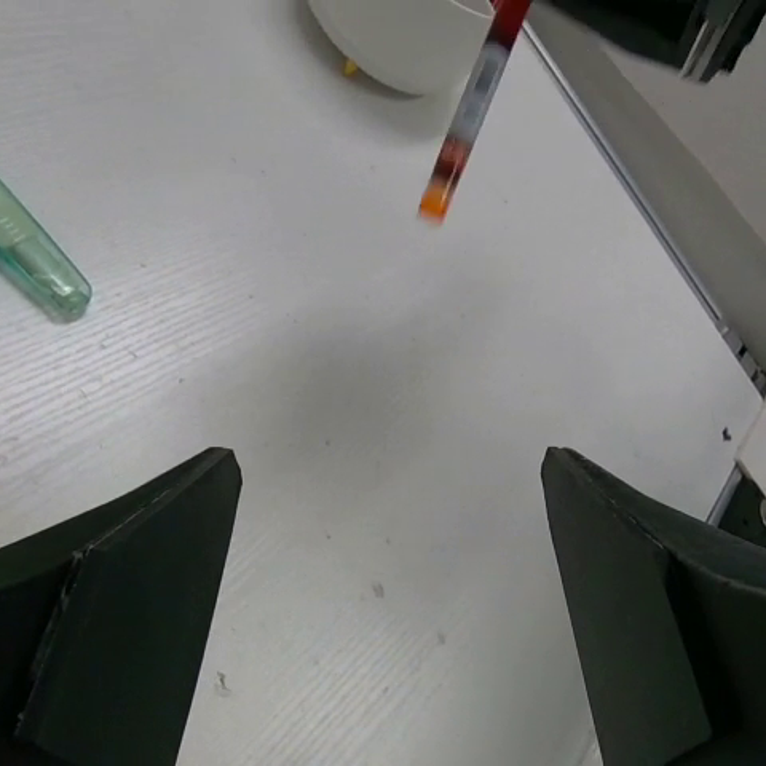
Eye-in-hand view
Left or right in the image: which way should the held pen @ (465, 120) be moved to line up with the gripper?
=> left
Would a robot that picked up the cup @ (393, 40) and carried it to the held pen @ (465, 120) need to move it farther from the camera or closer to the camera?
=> closer
